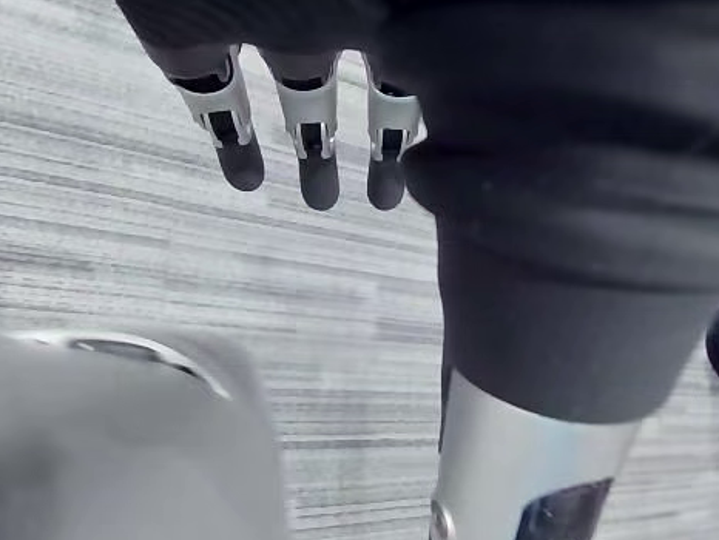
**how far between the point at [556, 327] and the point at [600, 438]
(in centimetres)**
2 cm

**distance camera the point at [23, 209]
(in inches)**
20 in

